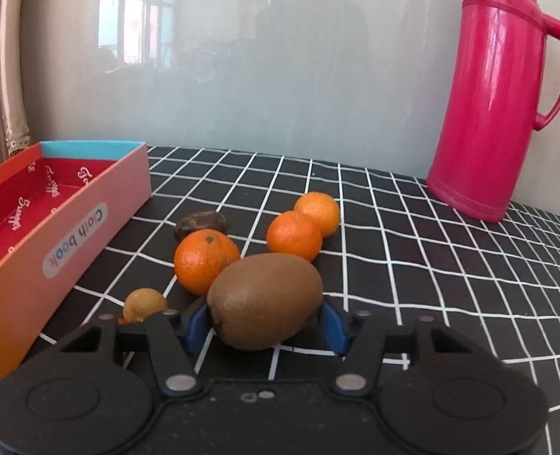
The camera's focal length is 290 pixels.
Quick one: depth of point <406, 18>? 30.1 cm
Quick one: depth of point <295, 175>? 35.0 cm
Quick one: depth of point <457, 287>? 20.6 cm
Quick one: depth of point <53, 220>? 13.6 cm
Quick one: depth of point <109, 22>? 33.7 cm
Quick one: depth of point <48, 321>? 13.5 cm
